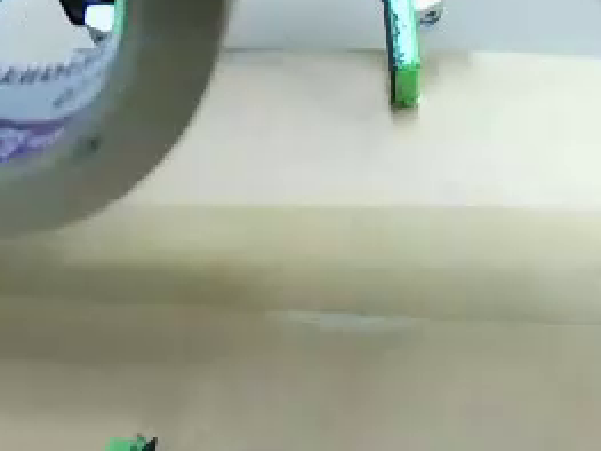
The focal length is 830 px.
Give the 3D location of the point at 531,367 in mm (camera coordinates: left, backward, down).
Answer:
(-52, -178, 31)

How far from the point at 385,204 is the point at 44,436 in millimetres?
114

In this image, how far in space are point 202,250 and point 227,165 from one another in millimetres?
40

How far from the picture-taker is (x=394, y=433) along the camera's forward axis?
16.5 cm

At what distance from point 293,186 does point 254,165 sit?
0.054 feet

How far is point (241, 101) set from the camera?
0.283 m

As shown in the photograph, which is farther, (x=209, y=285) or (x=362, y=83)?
(x=362, y=83)

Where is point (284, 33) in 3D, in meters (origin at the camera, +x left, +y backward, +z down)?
(0.011, -0.556, -0.131)

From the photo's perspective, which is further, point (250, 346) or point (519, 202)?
point (519, 202)

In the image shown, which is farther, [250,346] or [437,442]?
[250,346]

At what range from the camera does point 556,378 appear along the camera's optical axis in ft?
0.574

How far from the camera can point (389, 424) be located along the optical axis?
167 mm

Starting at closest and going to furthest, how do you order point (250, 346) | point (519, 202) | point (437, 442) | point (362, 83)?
1. point (437, 442)
2. point (250, 346)
3. point (519, 202)
4. point (362, 83)

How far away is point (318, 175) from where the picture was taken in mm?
245

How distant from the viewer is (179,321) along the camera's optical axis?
19.8 cm

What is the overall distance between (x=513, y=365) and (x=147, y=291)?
0.302ft

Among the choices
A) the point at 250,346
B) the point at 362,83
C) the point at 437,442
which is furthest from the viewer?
the point at 362,83

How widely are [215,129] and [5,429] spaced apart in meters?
0.130

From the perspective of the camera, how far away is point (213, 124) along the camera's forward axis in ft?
0.889

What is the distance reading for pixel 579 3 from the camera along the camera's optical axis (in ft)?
1.934

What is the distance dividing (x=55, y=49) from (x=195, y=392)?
0.447 m

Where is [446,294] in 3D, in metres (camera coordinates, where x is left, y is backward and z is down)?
(-0.036, -0.203, 0.017)

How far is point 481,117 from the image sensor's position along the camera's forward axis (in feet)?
0.881
